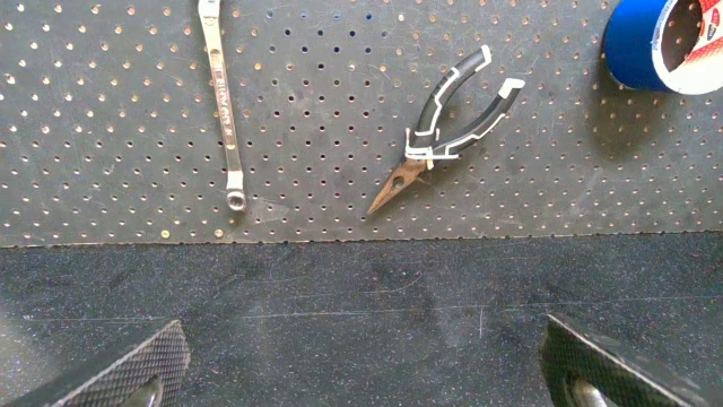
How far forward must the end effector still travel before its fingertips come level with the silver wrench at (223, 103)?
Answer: 223mm
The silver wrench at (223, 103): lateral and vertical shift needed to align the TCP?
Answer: left: 121mm and up: 15mm
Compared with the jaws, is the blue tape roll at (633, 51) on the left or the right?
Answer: right
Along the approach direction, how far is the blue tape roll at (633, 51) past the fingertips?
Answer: 255mm
